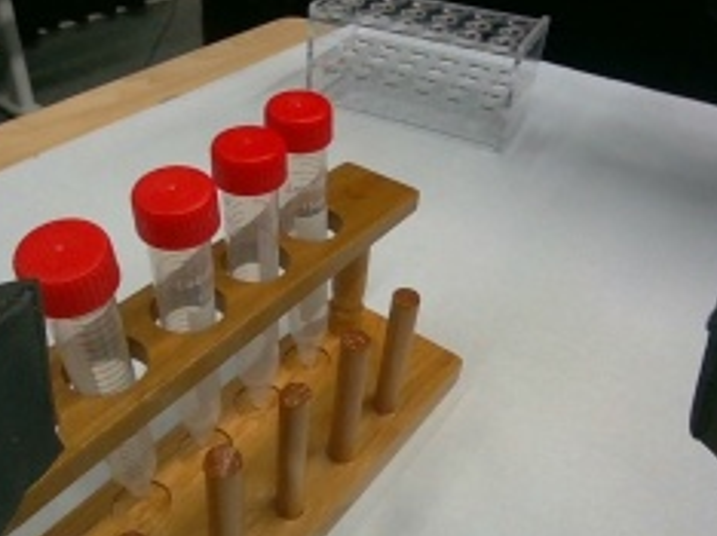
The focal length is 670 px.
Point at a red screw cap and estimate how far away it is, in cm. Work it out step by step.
Pixel: (62, 258)
Edge pixels: (51, 221), (82, 314)
Apparent size = sqrt((82 - 51)^2 + (314 - 221)^2) = 98 px
True size ≈ 2.2 cm
Depth = focal length * true size / apparent size = 670 * 2.2 / 98 = 15.0 cm
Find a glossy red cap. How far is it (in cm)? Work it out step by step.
Pixel: (249, 148)
Edge pixels: (212, 160), (286, 160)
Apparent size = 286 - 212 = 74 px
True size ≈ 2.0 cm
Depth = focal length * true size / apparent size = 670 * 2.0 / 74 = 18.1 cm
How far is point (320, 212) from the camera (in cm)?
22.4
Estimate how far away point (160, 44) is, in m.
2.29
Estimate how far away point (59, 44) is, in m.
2.27
